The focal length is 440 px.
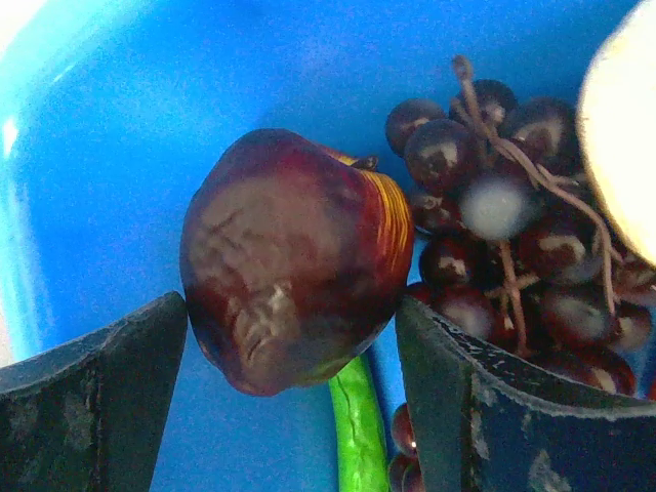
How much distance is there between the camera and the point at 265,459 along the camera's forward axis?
0.592ft

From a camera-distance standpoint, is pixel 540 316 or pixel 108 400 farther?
pixel 540 316

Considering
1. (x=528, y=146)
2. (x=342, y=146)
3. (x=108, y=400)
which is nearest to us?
(x=108, y=400)

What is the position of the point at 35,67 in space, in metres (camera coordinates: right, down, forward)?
(-0.077, -0.047, 0.113)

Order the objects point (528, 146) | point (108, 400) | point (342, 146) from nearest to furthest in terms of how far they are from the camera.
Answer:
point (108, 400) < point (528, 146) < point (342, 146)

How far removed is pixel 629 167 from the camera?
99 mm

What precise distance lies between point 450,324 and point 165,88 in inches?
4.04

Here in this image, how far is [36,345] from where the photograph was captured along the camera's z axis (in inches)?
4.98

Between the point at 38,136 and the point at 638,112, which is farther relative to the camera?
the point at 38,136

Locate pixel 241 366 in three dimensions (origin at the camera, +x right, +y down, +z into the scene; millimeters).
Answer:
(-24, 33, 119)

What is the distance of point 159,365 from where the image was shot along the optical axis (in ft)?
0.390

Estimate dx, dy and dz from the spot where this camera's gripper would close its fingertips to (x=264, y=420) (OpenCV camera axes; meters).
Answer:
(-0.014, 0.055, 0.034)

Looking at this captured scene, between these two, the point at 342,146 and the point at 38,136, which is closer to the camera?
the point at 38,136

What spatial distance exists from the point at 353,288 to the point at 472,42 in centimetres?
7.4

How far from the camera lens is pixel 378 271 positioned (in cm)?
12.5

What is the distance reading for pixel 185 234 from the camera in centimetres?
12.8

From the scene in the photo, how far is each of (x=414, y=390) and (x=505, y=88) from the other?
88 millimetres

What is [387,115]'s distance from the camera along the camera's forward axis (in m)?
0.145

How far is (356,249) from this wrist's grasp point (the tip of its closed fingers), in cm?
3.9

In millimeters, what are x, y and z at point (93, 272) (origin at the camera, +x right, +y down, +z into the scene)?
(-76, 8, 139)

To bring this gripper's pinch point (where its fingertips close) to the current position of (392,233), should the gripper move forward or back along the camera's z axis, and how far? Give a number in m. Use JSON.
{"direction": "back", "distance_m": 0.019}

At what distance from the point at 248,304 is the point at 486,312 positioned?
2.74 inches

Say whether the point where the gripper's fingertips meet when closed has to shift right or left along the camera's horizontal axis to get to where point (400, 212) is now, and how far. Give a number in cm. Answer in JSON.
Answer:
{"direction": "right", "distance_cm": 3.4}

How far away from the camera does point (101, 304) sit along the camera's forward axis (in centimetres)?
14.1

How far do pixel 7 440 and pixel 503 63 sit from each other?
0.456 ft

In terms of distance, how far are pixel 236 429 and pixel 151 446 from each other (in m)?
0.061

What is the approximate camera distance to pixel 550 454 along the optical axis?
0.057m
